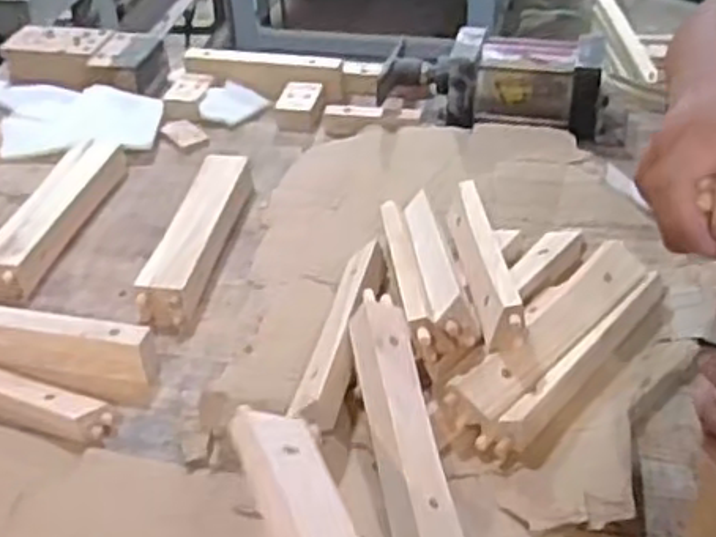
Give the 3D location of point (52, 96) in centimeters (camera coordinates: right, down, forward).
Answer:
(-38.1, -21.3, 117.3)

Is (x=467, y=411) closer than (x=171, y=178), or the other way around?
(x=467, y=411)

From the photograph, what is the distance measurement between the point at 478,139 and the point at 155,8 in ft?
5.635

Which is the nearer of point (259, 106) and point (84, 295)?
point (84, 295)

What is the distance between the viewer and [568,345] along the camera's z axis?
0.777 meters

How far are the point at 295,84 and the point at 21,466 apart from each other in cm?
66.6

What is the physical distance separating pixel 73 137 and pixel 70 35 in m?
0.239

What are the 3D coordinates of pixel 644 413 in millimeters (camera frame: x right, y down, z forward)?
(240, 121, 755)

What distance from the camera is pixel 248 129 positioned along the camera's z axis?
3.913 ft

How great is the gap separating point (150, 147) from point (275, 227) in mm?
231

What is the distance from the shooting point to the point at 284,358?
33.08 inches

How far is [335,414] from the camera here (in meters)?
0.731

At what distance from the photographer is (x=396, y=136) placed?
1.136 meters

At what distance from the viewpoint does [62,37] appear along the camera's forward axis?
1.273 metres

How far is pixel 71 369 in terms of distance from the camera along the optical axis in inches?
32.44

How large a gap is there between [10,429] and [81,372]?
0.271ft

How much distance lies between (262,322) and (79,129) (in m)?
0.393

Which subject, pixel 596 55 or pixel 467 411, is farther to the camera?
pixel 596 55

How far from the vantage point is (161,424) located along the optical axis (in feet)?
2.589

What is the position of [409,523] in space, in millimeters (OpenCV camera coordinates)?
(36, 181, 637)

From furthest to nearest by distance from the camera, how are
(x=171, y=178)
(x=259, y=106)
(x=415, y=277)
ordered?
(x=259, y=106) → (x=171, y=178) → (x=415, y=277)

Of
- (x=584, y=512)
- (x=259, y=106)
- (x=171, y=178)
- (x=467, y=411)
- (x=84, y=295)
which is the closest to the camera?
(x=584, y=512)

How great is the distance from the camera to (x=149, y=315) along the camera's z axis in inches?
34.68
